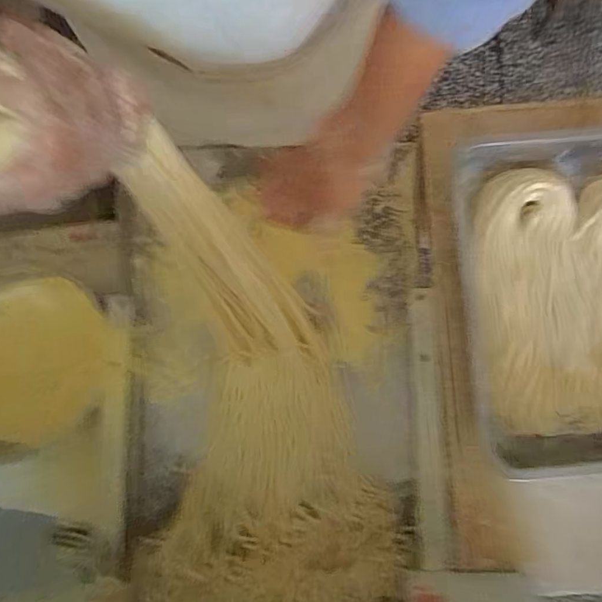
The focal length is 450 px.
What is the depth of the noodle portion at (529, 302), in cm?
54.0
